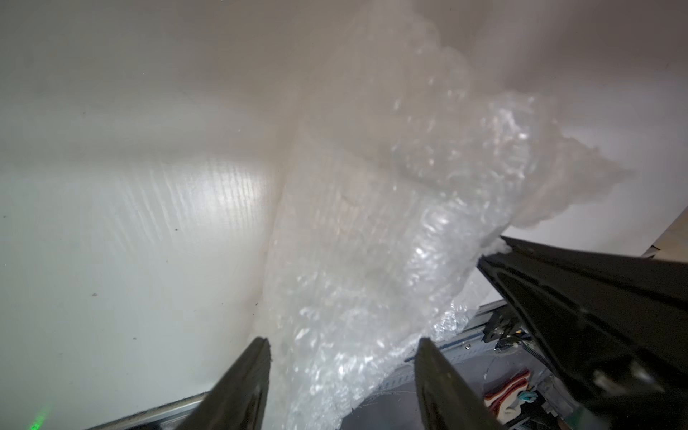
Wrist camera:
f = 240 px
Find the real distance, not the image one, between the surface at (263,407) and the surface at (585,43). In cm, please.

About 27.4 cm

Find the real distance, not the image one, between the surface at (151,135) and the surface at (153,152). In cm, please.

About 0.8 cm

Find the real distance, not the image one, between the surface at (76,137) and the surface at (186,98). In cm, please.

About 4.7 cm

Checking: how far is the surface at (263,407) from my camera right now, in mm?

About 90 mm

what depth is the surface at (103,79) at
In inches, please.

About 3.8 in

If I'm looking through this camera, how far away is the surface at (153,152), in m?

About 0.114 m

